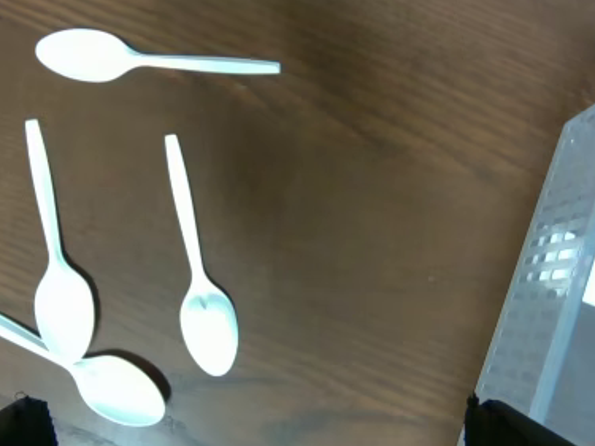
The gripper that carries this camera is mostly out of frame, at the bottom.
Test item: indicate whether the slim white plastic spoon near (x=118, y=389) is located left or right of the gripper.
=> Left, no doubt.
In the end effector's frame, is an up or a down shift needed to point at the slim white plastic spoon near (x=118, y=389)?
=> It's down.
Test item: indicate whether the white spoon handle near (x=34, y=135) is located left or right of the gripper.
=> Left, no doubt.
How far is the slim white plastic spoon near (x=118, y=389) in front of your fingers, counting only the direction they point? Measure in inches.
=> Around 7.5 inches forward.
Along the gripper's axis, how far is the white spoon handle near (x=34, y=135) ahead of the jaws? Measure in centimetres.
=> About 28.3 centimetres along the axis.
